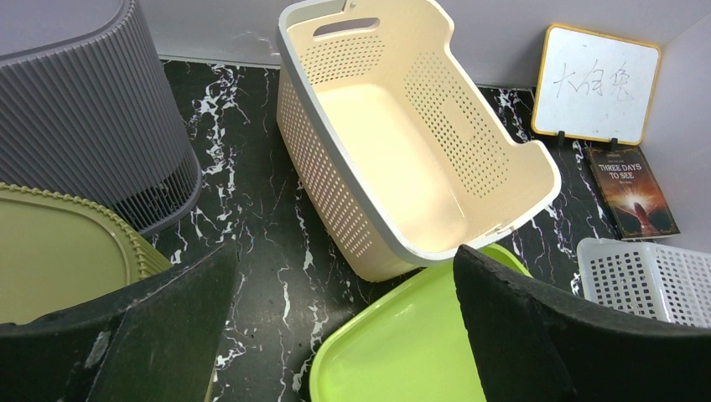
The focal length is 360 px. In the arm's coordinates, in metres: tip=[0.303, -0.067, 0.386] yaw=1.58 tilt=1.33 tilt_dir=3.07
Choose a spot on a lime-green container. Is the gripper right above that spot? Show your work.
Lime-green container: at (396, 356)
Spot straight below the gripper: (265, 337)
Gap right in the picture: about 0.183 m
Gap up in the picture: about -0.021 m
Picture right, in the arm's axes = (cos(yaw), sin(yaw)) = (cos(1.58), sin(1.58)) = (-0.009, 1.000)
Picture up, in the arm's axes = (-sin(yaw), cos(yaw)) = (-1.000, -0.009)
Move = gap right * picture right + gap up * picture up = 0.183 * (-0.009, 1.000) + (-0.021) * (-1.000, -0.009) = (0.019, 0.183) m
Target = tip + move = (0.303, -0.067) + (0.019, 0.183) = (0.322, 0.116) m
Length of the move = sqrt(0.019^2 + 0.183^2) = 0.184 m
Lined up (within 0.02 m)? 0.184 >= 0.02, so no
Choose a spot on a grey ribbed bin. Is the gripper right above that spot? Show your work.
Grey ribbed bin: at (95, 142)
Spot straight below the gripper: (265, 337)
Gap right in the picture: about -0.174 m
Gap up in the picture: about 0.132 m
Picture right, in the arm's axes = (cos(yaw), sin(yaw)) = (cos(1.58), sin(1.58)) = (-0.009, 1.000)
Picture up, in the arm's axes = (-sin(yaw), cos(yaw)) = (-1.000, -0.009)
Move = gap right * picture right + gap up * picture up = -0.174 * (-0.009, 1.000) + 0.132 * (-1.000, -0.009) = (-0.130, -0.175) m
Target = tip + move = (0.303, -0.067) + (-0.130, -0.175) = (0.173, -0.242) m
Length of the move = sqrt((-0.130)^2 + (-0.175)^2) = 0.218 m
Lined up (within 0.02 m)? 0.218 >= 0.02, so no
